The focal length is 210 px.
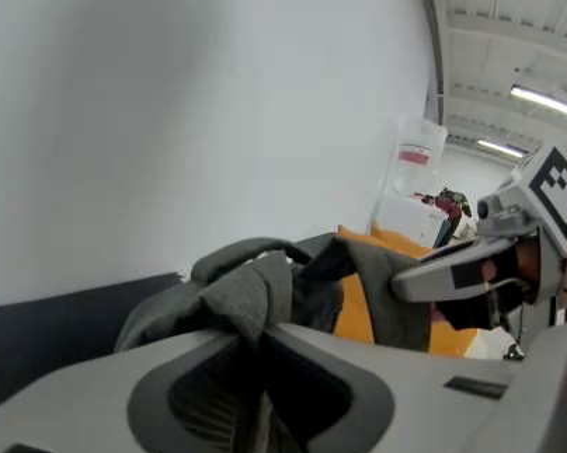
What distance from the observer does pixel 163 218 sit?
297mm

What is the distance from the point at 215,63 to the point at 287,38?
0.639 ft

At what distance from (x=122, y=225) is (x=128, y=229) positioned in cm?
1.1

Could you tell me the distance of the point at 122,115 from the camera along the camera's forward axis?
0.195 m

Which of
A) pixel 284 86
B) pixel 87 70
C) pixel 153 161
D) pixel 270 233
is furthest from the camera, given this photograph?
pixel 270 233

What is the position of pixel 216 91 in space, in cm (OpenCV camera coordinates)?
(-9.7, -21.5, 28.9)

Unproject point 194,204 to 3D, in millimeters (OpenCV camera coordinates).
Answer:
(-150, -39, 336)

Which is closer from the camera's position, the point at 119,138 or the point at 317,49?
the point at 119,138

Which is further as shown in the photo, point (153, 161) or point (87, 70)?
point (153, 161)

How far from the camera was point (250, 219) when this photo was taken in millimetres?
466

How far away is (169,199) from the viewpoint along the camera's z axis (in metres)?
0.294

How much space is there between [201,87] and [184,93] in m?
0.031

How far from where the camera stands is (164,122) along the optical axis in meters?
0.244

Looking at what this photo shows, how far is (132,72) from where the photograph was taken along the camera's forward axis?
182 mm

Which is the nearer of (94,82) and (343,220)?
(94,82)

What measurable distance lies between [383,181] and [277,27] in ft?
3.591

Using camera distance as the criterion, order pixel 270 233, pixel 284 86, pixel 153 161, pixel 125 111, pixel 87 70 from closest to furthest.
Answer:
pixel 87 70
pixel 125 111
pixel 153 161
pixel 284 86
pixel 270 233

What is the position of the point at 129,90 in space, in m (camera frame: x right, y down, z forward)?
(-0.182, -0.173, 0.189)

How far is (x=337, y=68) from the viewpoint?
0.524 meters

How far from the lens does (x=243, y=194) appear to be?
1.382 feet

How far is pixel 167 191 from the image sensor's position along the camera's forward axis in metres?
0.287

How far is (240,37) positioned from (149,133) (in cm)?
22.8

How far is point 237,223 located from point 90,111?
0.329 m
